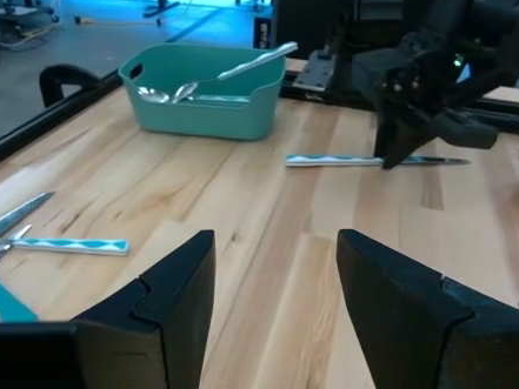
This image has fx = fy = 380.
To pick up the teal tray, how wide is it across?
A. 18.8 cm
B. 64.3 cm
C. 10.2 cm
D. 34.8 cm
A
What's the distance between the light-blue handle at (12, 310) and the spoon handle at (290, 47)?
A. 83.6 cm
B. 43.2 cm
B
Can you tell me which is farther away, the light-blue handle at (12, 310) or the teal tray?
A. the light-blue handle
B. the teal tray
B
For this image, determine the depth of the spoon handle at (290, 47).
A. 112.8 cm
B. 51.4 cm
B
